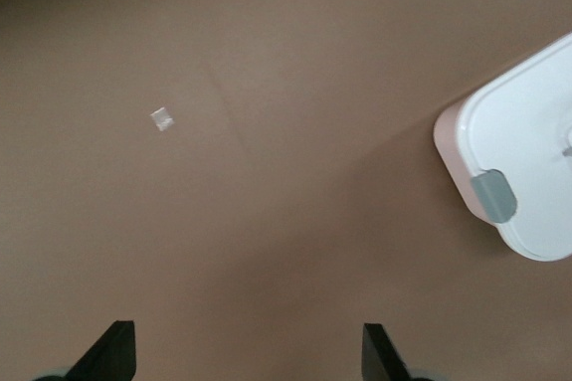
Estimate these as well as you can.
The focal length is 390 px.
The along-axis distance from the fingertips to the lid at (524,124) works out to 0.295m.
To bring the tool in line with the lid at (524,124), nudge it right.
